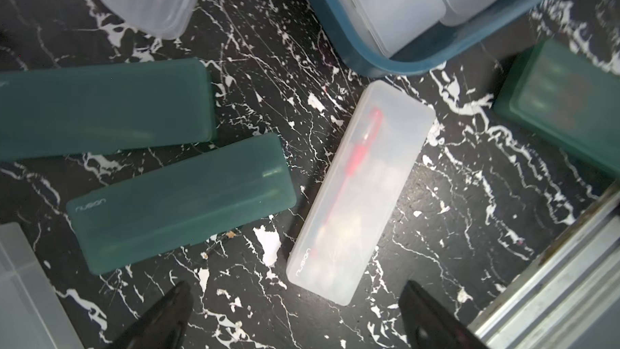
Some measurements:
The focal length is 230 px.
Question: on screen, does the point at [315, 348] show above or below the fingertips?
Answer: below

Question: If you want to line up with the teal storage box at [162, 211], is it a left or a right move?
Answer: left

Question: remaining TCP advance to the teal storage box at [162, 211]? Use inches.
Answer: 4.0 inches

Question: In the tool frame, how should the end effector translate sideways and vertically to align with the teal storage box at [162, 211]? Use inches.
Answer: left: 4.8 inches and down: 1.5 inches

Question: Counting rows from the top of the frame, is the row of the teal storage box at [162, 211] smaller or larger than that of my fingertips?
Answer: smaller

